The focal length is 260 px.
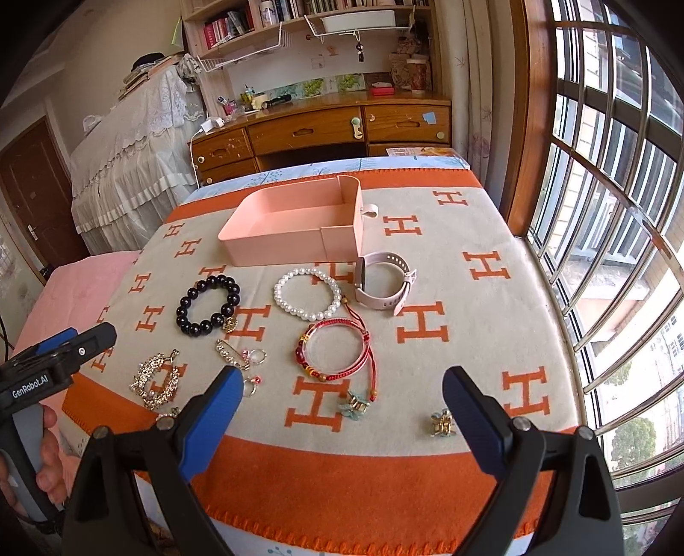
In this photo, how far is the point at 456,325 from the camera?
0.22 metres

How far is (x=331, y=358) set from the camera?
0.22 metres

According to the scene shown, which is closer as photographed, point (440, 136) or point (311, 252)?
point (311, 252)

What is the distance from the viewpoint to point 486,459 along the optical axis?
6.3 centimetres

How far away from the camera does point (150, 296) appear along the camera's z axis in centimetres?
32.2

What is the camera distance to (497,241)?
0.28m

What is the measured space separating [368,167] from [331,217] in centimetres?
19.3

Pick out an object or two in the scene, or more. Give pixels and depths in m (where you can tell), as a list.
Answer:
- small gold charm (442, 422): 0.165 m
- gold hair comb (155, 381): 0.225 m
- pink open box (294, 225)
- pearl hairpin (232, 355): 0.234 m
- teal charm (355, 404): 0.180 m
- red cord bracelet (337, 353)

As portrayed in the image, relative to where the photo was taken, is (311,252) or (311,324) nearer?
(311,324)

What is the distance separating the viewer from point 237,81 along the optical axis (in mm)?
1075

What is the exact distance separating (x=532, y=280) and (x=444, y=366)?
151 millimetres

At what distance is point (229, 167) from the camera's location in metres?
1.04

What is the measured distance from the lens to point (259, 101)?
1086 millimetres

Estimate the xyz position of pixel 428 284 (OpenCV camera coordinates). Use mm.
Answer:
(86, -11, 255)

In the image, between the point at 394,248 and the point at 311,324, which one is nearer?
the point at 311,324

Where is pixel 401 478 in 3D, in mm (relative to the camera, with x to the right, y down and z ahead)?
(41, 128, 147)

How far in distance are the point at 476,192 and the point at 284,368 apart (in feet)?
1.24

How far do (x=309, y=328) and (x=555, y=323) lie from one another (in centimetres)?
69.8
